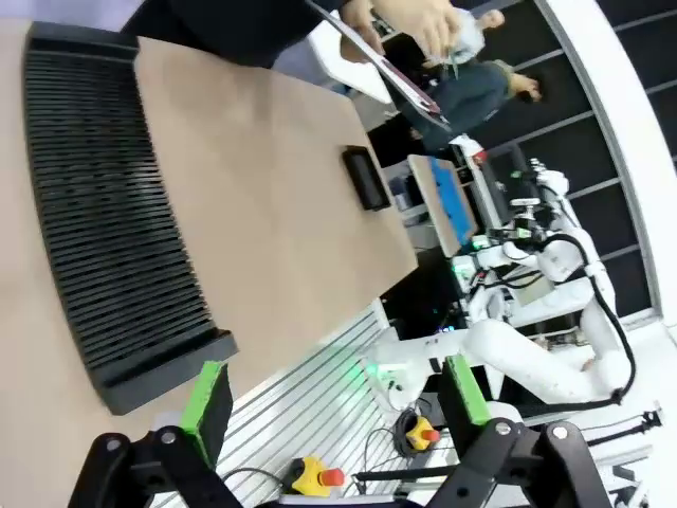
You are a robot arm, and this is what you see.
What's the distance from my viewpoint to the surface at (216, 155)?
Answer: approximately 0.594 m
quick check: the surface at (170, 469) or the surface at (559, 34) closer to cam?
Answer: the surface at (170, 469)
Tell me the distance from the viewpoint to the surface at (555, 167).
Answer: approximately 4.045 m
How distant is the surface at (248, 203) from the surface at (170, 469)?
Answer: approximately 0.574 m
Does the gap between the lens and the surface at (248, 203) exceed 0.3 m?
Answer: yes
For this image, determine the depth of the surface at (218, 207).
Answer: approximately 0.566 m
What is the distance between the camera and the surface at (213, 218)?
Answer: approximately 0.551 m
